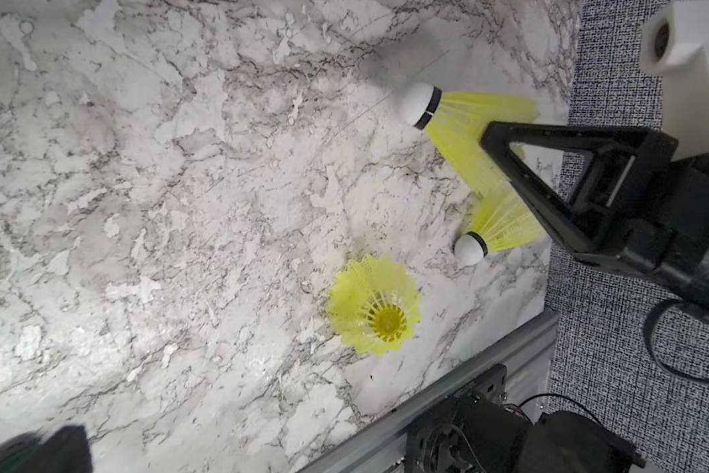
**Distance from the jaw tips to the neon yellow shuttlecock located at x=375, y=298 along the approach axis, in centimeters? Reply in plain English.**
19 cm forward.

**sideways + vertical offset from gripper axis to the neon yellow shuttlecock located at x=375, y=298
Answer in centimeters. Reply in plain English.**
To center the neon yellow shuttlecock located at x=375, y=298 on the tool axis, the gripper moves 6 cm right and 12 cm down.

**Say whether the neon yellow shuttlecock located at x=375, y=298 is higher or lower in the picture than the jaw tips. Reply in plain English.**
In the picture, the neon yellow shuttlecock located at x=375, y=298 appears higher than the jaw tips.

